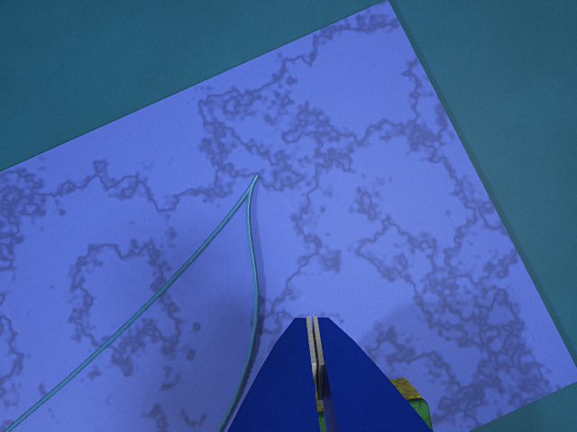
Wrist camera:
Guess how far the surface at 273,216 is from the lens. Around 25.1 cm.
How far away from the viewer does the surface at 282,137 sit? I'd say 25.5 cm.
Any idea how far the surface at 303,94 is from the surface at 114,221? Somewhere around 16.2 cm.
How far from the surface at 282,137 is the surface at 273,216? approx 5.7 cm
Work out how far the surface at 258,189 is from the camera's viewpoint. 25.3 cm from the camera.
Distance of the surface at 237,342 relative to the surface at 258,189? Around 10.6 cm.
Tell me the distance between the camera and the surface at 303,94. The camera is 25.8 cm from the surface at 303,94.
